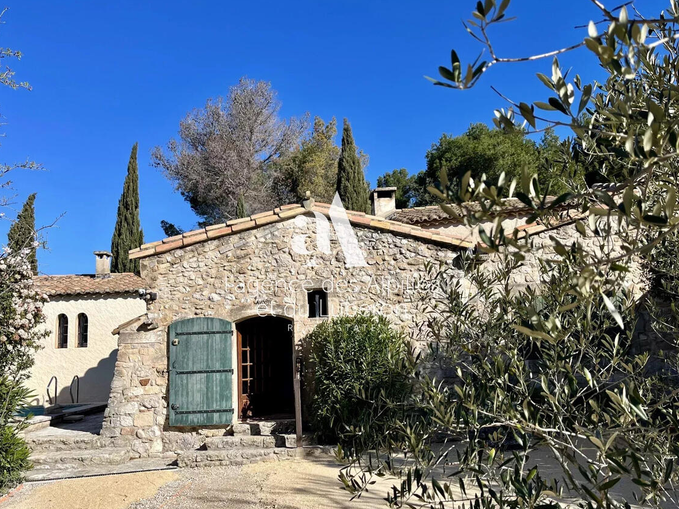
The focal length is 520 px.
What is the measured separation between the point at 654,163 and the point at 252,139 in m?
20.1

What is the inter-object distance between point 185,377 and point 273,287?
1.91 meters

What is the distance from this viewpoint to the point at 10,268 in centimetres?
628

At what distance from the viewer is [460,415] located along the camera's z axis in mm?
2281

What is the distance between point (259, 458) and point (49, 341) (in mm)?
10190

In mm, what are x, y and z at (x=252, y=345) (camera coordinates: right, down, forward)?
(-1516, 1589, 8998)

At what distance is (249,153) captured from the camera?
20.1m

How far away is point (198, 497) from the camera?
5438 mm

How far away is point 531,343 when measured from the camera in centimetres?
264

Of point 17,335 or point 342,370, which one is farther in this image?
point 342,370

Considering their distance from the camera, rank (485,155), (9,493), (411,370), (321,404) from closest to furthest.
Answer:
(411,370)
(9,493)
(321,404)
(485,155)

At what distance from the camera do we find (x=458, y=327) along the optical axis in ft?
9.52

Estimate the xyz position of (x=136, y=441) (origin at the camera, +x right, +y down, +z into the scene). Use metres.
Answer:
(-3.02, 2.78, 7.61)

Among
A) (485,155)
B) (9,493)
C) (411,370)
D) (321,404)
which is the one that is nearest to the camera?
(411,370)

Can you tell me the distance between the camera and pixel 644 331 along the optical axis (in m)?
7.08

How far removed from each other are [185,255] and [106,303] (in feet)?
25.2

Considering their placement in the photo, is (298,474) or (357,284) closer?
(298,474)

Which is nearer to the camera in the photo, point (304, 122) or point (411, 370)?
point (411, 370)

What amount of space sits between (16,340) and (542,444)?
609cm

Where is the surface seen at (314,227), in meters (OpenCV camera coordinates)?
(-0.40, -0.43, 8.24)

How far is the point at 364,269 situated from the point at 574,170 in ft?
18.3

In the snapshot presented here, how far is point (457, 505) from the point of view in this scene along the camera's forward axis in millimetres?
4509

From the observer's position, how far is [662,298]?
238 inches
